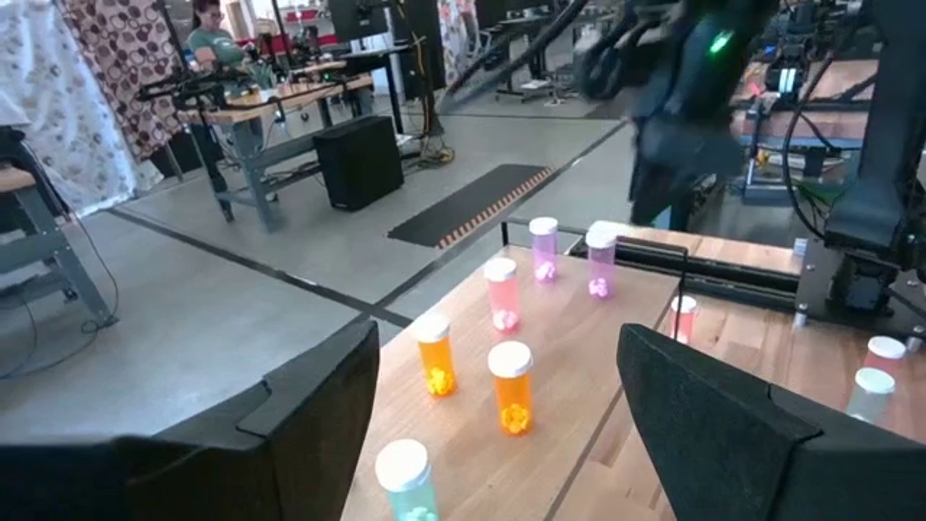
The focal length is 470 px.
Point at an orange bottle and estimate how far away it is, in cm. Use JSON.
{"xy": [510, 355], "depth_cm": 29.2}
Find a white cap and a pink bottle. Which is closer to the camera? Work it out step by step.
White cap: pixel (402, 468), depth ≈ 23.2 cm
Pink bottle: pixel (499, 267), depth ≈ 39.6 cm
Compare the depths: 23.2 < 39.6
Closer to the camera: white cap
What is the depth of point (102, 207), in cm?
391.9
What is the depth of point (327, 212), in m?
3.569
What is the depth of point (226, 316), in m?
2.416
